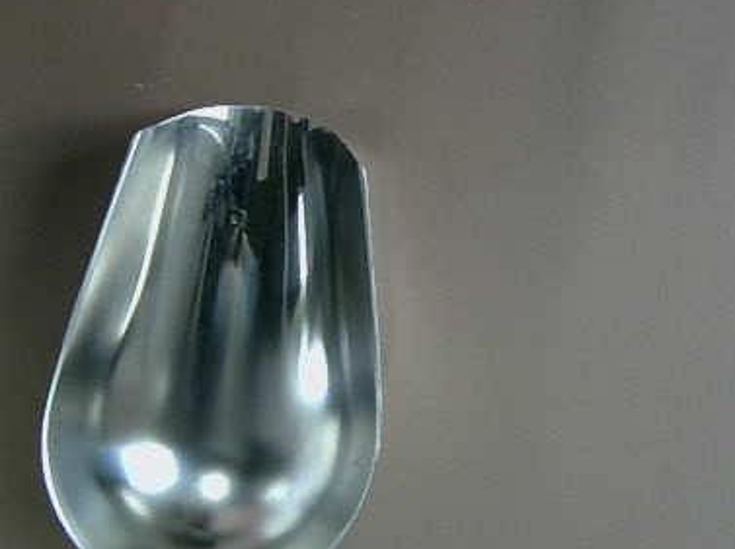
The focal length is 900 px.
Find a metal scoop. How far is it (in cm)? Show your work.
Pixel: (215, 411)
Edges: (53, 374), (376, 455)
Apparent size = √((376 - 53)² + (455 - 374)²) = 333 px
Physical size ≈ 9.7 cm
Depth = focal length · physical size / apparent size = 900 · 9.7 / 333 = 26.2 cm
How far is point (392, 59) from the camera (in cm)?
28.8
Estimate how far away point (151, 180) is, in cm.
26.9
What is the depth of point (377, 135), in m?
0.292
